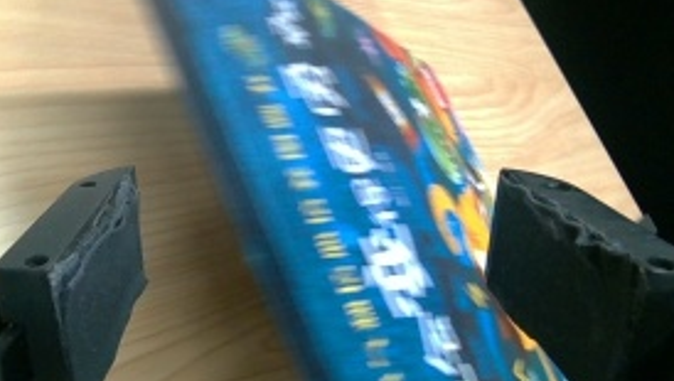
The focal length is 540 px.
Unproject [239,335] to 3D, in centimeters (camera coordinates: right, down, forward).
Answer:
(-3.7, 5.6, 20.1)

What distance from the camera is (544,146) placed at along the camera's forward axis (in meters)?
0.513

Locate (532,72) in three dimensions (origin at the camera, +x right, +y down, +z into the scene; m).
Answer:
(0.196, -0.120, 0.575)

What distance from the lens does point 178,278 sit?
192mm

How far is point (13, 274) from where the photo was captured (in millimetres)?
63

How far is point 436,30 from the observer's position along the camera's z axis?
1.493ft

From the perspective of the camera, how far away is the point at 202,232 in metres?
0.208

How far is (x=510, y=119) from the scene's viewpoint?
48.3 centimetres

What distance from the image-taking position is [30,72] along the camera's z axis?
7.19 inches

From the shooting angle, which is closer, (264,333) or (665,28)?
(264,333)

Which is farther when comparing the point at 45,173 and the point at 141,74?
the point at 141,74

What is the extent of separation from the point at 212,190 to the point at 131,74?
5.9 centimetres

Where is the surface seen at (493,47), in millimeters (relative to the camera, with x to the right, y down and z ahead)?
(145, -135, 530)

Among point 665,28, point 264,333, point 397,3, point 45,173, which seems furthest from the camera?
point 665,28

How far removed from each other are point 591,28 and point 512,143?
0.546 metres

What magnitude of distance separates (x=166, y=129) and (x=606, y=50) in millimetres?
821

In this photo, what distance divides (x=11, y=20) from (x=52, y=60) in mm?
20

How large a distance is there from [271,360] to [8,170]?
0.387 ft

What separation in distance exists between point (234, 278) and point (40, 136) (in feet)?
0.296

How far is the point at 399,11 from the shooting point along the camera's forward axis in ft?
1.387

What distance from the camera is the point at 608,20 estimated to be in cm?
88.0

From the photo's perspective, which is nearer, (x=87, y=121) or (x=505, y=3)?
(x=87, y=121)

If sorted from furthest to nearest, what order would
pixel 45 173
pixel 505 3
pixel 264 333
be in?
pixel 505 3
pixel 264 333
pixel 45 173
